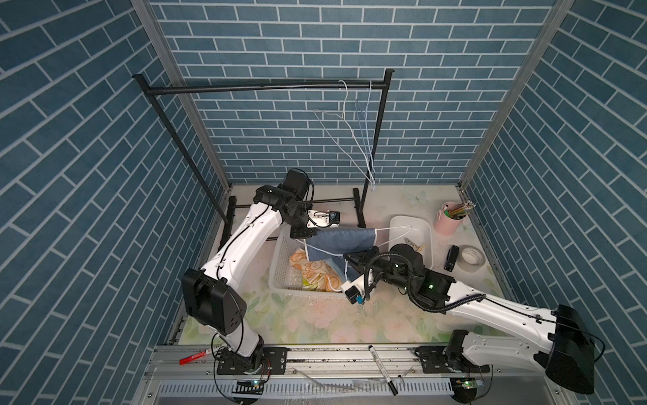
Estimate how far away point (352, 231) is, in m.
0.803
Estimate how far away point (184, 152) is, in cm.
76.6
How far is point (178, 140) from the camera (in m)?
0.737
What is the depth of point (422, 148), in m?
1.113
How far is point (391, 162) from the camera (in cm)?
116.5
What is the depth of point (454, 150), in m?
1.130
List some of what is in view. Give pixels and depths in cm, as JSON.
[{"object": "black clothes rack frame", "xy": [145, 84], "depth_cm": 60.7}, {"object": "bundle of coloured pencils", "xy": [461, 209], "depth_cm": 94.0}, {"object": "pink metal pen bucket", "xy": [447, 226], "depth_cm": 101.8}, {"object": "black object beside tape", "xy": [453, 252], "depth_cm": 96.8}]
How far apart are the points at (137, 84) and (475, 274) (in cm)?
120.9
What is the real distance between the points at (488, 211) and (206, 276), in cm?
111.1
